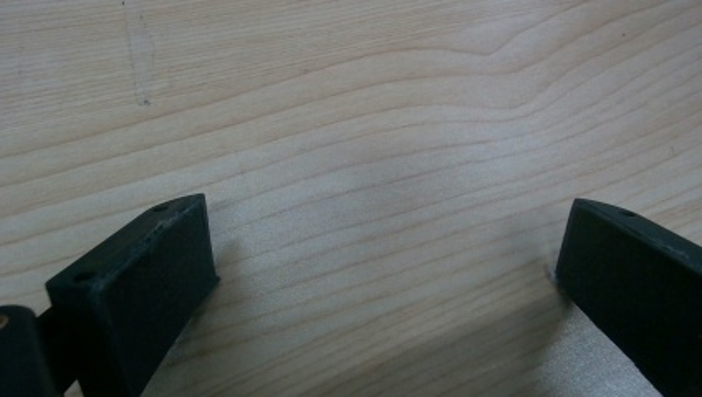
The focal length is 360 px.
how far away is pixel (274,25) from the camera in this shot 14.1 cm.
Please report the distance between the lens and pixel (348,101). 12.6 cm.
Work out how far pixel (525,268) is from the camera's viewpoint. 10.2 cm.
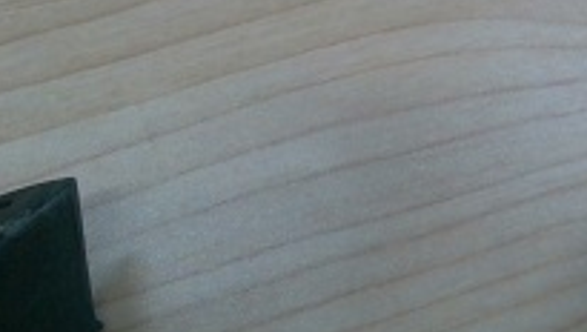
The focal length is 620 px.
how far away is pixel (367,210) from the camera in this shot 10.8 cm.
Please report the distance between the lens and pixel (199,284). 10.3 cm.
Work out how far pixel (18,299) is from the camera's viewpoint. 7.2 cm.
